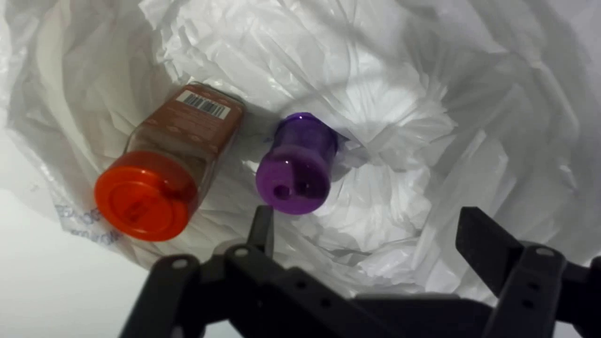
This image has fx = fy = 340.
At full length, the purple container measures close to 6.5 cm.
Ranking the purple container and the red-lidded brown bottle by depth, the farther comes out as the purple container.
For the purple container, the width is 3.9 cm.
